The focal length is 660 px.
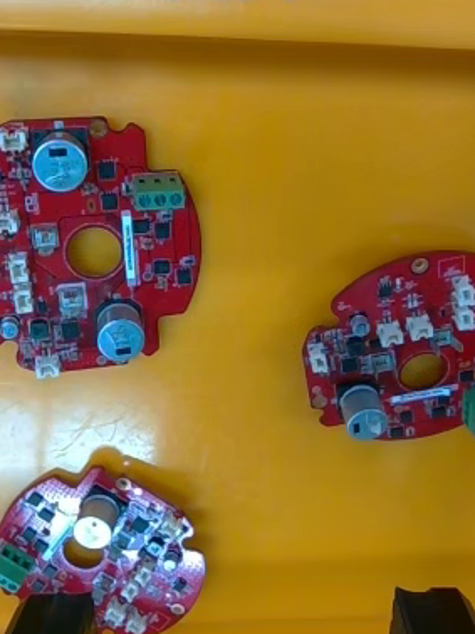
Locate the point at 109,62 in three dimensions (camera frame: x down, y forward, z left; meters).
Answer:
(-0.081, 0.209, 0.041)

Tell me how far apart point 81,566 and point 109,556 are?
1.8cm

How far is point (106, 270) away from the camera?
23.7 centimetres

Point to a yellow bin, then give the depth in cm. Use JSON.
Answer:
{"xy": [267, 0], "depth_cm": 14.7}

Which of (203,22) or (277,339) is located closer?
(203,22)

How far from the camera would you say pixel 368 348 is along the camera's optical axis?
0.818 feet

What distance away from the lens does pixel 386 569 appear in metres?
0.318

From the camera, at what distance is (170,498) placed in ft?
0.953

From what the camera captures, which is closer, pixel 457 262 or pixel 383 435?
pixel 457 262

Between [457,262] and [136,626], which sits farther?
[136,626]

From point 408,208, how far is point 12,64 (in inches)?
5.62

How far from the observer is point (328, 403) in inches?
10.40

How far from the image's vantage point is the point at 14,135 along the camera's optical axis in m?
0.205

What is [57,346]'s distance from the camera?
0.243 metres

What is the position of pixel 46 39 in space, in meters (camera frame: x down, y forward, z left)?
(-0.087, 0.205, 0.060)

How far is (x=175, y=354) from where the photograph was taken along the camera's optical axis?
258 mm

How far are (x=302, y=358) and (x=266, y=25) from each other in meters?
0.141

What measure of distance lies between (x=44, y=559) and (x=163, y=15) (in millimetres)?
238
